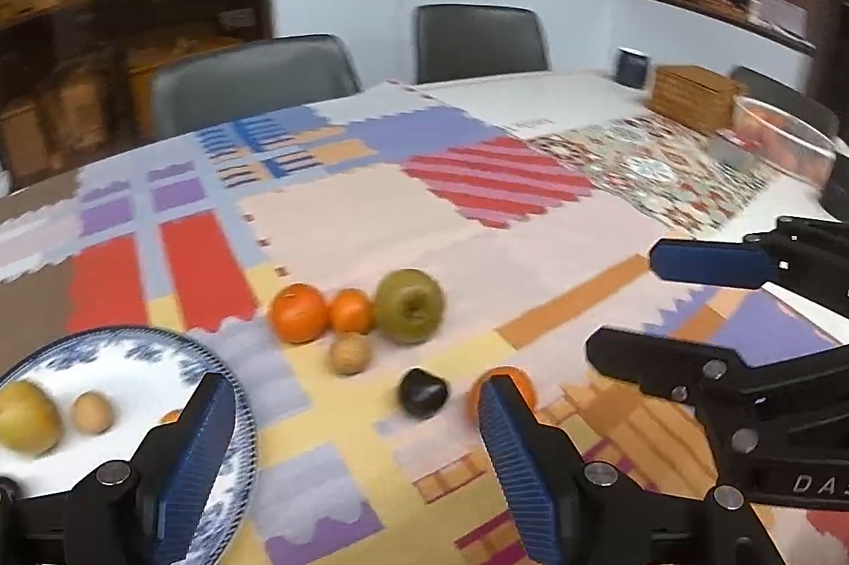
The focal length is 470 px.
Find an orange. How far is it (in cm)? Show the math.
Position in the image: (296, 314)
Edges: (289, 285), (307, 341)
Size in pixels = sqrt((307 - 289)**2 + (341 - 285)**2) = 59 px
Physical size ~ 3.9 cm
Depth = focal length * physical size / size in pixels = 470 * 3.9 / 59 = 31.1 cm
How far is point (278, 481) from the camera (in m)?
0.23
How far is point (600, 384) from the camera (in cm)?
27.7
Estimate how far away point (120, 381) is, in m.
0.28
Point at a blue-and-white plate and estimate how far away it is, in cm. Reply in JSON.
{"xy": [148, 371], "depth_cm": 28.9}
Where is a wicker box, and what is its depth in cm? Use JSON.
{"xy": [694, 97], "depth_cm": 67.5}
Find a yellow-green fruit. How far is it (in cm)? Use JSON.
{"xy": [25, 419], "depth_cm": 21.3}
